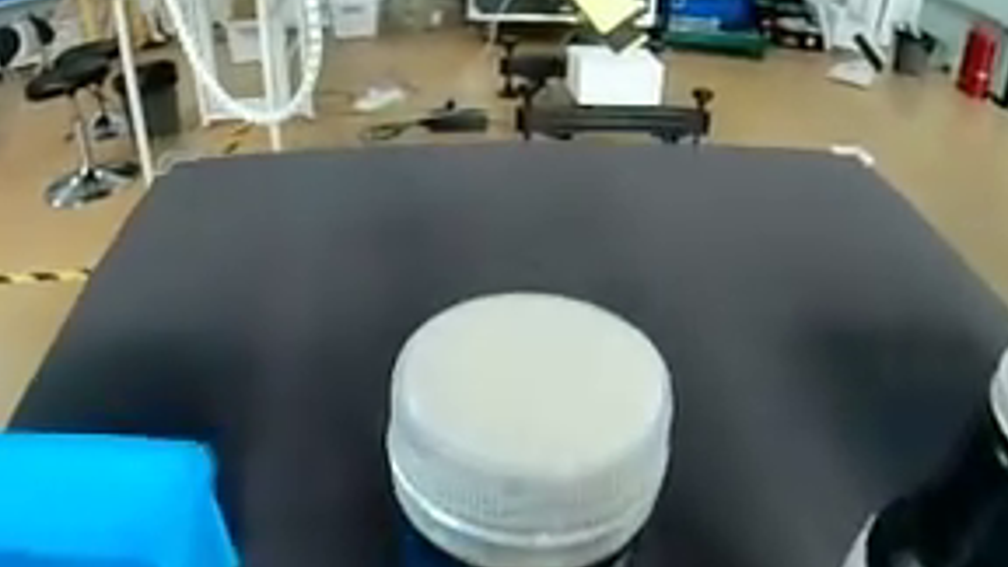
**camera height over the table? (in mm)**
The camera is at 265 mm.

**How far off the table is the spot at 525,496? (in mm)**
Its height is 195 mm.

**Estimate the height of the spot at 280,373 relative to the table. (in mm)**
It's 0 mm up.

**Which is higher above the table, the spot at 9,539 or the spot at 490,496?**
The spot at 490,496 is higher.

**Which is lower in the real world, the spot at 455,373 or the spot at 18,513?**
It's the spot at 18,513.

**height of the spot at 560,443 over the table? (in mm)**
Its height is 199 mm.

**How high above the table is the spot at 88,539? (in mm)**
Its height is 21 mm.

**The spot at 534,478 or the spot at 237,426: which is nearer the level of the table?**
It's the spot at 237,426.

